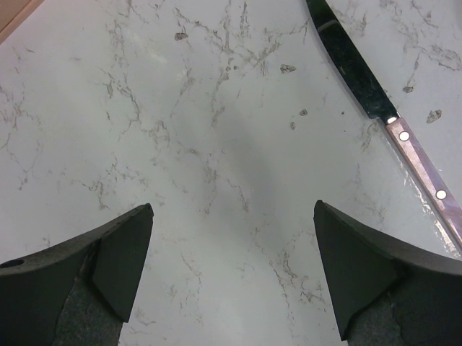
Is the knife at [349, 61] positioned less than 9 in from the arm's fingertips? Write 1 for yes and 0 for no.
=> 1
